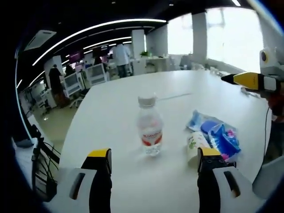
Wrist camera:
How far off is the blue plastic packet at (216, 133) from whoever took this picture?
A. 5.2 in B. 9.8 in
B
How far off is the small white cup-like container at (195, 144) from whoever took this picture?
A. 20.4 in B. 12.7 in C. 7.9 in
C
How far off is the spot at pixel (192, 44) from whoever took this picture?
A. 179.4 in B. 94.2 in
B
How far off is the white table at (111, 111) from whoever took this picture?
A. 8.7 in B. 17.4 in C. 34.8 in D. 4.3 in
B
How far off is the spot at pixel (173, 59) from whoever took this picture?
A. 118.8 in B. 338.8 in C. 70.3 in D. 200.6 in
A
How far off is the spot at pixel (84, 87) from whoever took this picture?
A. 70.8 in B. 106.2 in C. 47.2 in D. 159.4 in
B
